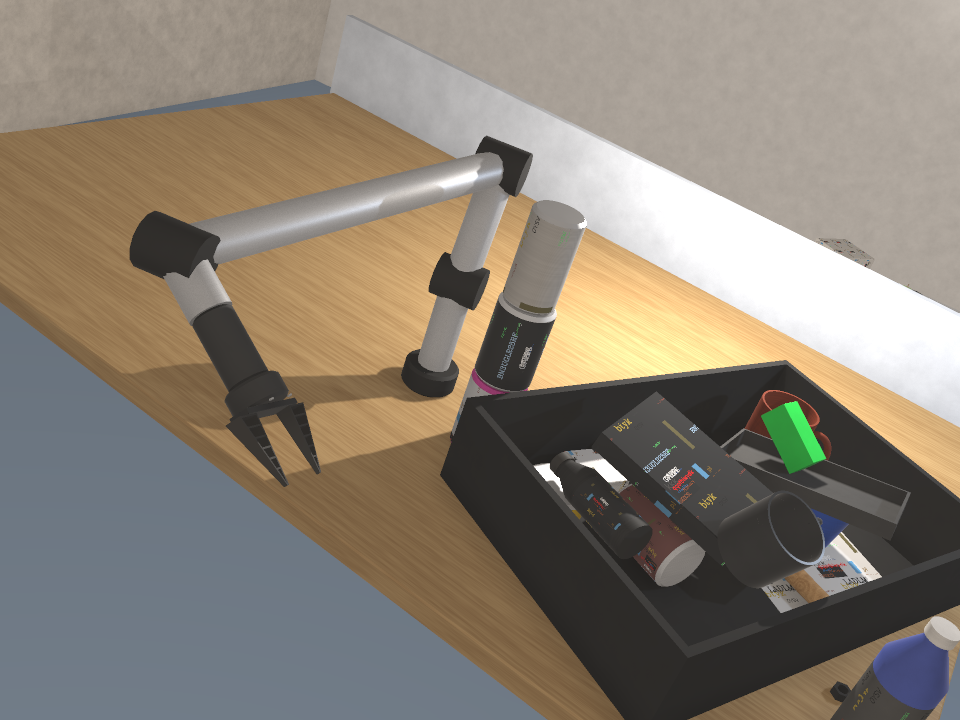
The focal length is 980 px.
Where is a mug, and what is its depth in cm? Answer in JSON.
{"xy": [761, 545], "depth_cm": 103.3}
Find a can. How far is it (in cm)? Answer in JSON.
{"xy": [512, 347], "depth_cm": 116.7}
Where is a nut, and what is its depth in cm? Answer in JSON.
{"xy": [840, 691], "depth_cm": 109.1}
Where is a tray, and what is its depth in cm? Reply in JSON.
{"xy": [823, 482], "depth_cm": 128.2}
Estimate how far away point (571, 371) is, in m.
1.523
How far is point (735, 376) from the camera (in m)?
1.426
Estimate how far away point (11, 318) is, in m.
2.774
